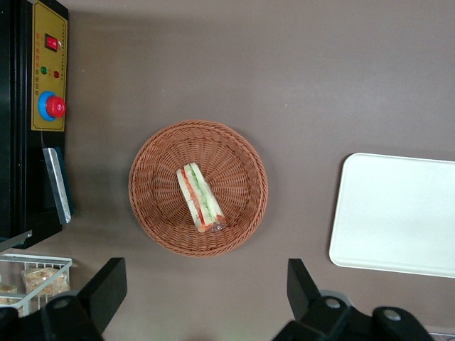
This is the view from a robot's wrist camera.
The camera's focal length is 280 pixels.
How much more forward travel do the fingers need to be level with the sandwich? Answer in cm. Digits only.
37

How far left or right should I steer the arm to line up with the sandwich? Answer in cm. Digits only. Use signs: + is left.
+4

